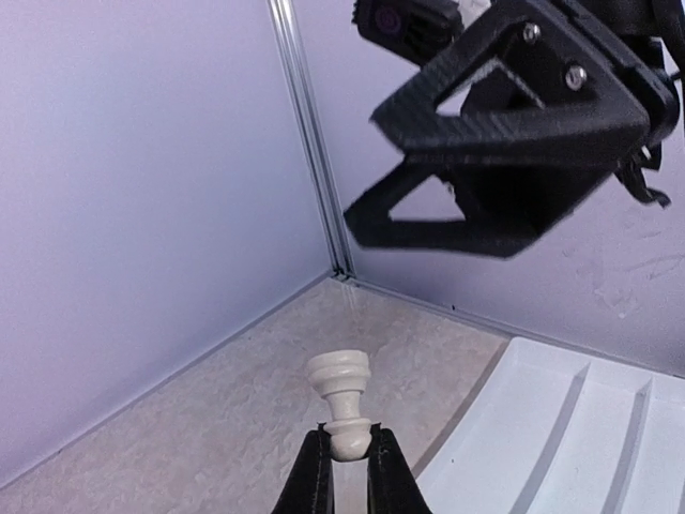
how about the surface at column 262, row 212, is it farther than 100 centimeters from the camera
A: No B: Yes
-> A
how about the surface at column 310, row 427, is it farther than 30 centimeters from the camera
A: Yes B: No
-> A
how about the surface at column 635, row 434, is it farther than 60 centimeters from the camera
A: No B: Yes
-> A
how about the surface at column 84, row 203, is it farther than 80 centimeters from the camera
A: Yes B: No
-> B
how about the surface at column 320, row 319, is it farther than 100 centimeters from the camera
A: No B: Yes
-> A
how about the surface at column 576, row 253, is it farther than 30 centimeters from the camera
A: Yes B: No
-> A
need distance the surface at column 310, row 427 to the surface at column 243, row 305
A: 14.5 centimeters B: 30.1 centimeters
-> B
